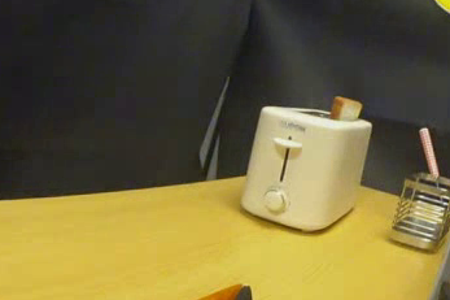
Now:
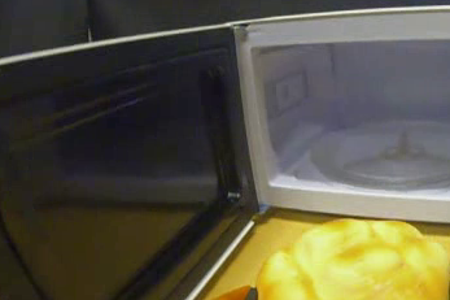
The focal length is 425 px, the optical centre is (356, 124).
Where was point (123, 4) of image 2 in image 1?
[289, 29]
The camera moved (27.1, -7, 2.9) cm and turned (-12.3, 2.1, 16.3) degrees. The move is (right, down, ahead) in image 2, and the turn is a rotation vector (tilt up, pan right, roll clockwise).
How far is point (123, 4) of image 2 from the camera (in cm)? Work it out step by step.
Match in image 1: (289, 29)
Lens distortion: too large to triangulate
Estimated depth ≈ 86.9 cm
